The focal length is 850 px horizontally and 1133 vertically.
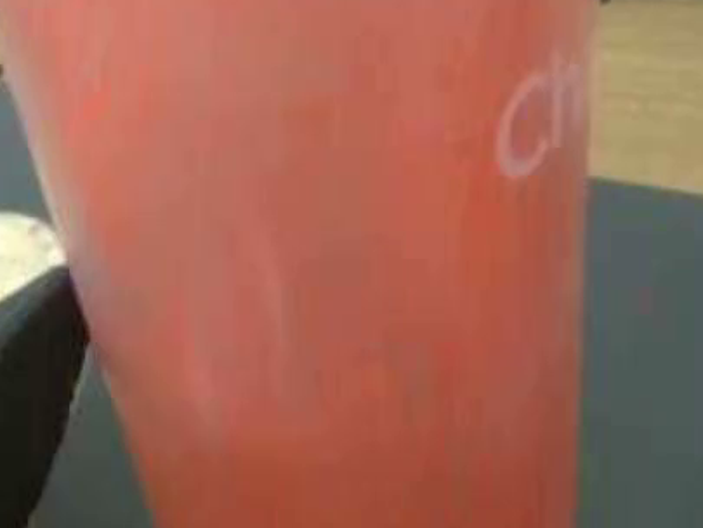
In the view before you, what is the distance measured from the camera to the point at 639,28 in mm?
416

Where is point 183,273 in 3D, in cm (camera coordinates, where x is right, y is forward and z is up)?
(-1.7, 8.6, -0.1)

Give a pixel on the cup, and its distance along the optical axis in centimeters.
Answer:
[309,224], 8.0 centimeters

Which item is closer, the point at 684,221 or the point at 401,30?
the point at 401,30

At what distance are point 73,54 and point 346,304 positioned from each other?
0.033 meters

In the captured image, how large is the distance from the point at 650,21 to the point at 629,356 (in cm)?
20.9

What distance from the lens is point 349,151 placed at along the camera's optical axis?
78 millimetres

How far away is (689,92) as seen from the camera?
36.0 centimetres

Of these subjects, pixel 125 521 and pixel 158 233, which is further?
pixel 125 521

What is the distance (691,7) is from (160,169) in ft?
1.303

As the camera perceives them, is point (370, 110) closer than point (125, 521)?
Yes

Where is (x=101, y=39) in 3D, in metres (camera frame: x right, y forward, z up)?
(-0.024, 0.079, 0.016)

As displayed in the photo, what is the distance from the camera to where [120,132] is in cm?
8.3

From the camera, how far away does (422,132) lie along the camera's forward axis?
79 mm

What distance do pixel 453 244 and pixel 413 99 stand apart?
13 mm

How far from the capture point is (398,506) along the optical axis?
97 mm

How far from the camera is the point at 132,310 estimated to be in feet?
0.303

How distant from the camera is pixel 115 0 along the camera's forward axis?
0.249 ft
